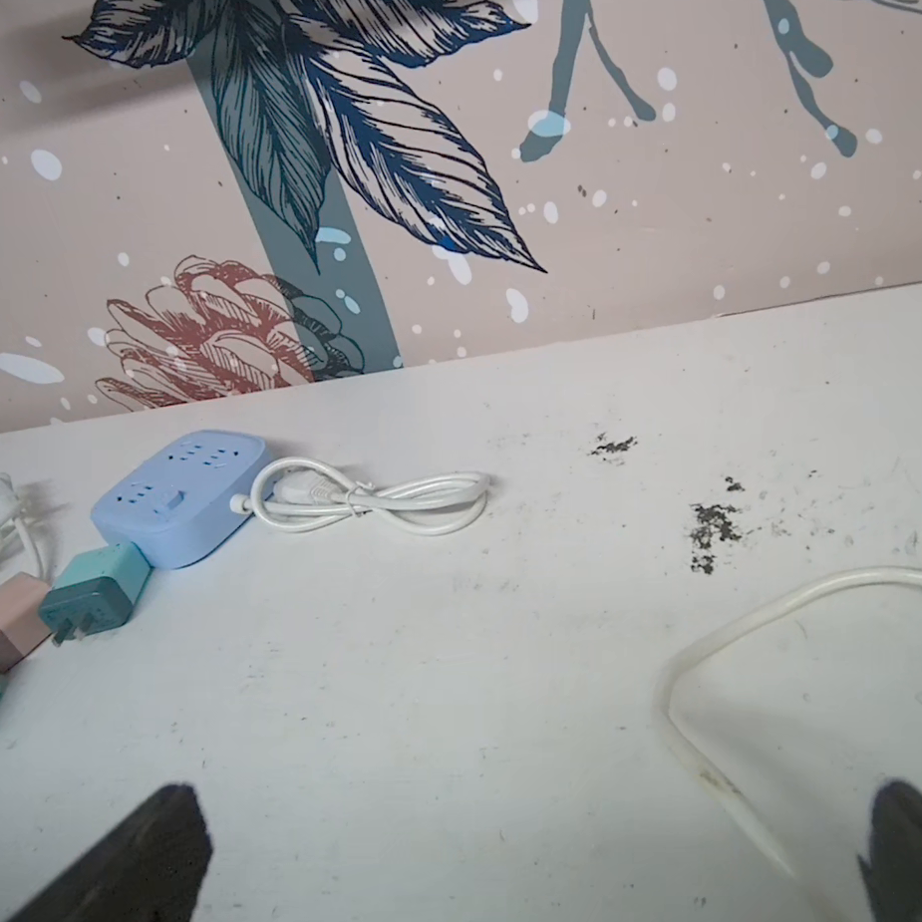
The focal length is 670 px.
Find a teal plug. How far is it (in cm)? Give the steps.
Location: (90, 601)
Endpoints: (84, 553), (106, 629)
Size in pixels = √((106 − 84)² + (629 − 553)²) = 79 px
Real size ≈ 4.6 cm
Depth = focal length × real size ÷ size in pixels = 670 × 4.6 ÷ 79 = 39.0 cm
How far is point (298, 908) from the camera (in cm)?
24.3
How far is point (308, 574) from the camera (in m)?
0.385
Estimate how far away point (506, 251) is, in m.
0.543
